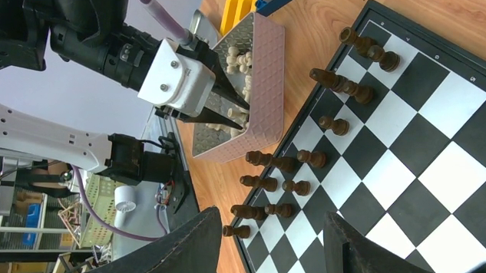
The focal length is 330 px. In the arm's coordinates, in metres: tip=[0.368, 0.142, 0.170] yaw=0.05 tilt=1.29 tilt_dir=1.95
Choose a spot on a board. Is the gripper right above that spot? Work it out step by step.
Board: pixel (464, 175)
Spot straight below the gripper: (419, 234)
Offset right in the image: about 0.036 m
Offset up in the image: about 0.035 m
Image right, in the arm's axes = (cos(yaw), sin(yaw)) = (cos(0.05), sin(0.05)) = (0.999, 0.050)
Image up, in the arm's axes = (-sin(yaw), cos(yaw)) = (-0.050, 0.999)
Move = offset right * image right + offset up * image up = 0.036 * (0.999, 0.050) + 0.035 * (-0.050, 0.999) = (0.034, 0.037) m
Goal = tip + move = (0.368, 0.142) + (0.034, 0.037) = (0.402, 0.179) m
Length of the move = sqrt(0.034^2 + 0.037^2) = 0.050 m
Lined up (within 0.02 m)? 0.050 >= 0.02, so no
